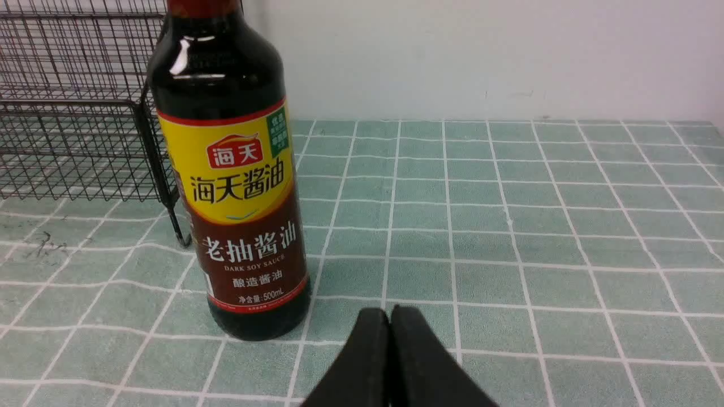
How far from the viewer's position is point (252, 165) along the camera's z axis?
0.242 meters

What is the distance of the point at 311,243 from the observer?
15.95 inches

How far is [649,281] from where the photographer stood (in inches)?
14.08

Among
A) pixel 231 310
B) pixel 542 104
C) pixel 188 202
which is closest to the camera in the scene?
pixel 188 202

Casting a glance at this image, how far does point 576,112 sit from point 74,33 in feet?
1.787

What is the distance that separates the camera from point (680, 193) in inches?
17.52

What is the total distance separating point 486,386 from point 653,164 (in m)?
0.314

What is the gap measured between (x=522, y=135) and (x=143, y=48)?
1.362 feet

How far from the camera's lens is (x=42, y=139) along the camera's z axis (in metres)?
0.562

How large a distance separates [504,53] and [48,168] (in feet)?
1.557

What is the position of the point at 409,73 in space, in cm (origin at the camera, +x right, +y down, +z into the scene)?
(3.9, -14.9, 54.8)

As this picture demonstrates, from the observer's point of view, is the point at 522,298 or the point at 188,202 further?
the point at 522,298

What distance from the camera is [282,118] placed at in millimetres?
250

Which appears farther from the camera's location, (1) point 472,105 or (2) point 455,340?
(1) point 472,105

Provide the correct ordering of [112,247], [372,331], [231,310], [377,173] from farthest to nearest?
[377,173] > [112,247] > [231,310] > [372,331]

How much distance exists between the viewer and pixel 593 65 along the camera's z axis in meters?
0.528

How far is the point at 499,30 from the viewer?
0.514 meters

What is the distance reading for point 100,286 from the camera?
370 mm

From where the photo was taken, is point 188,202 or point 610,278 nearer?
point 188,202

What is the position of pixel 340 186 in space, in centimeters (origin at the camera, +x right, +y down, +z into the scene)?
(-3.0, -2.5, 47.6)

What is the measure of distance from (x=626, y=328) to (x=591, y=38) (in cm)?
31.4

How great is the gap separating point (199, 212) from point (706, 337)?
1.005 ft

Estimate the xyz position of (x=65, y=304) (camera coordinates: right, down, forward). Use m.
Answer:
(-0.212, 0.063, 0.356)
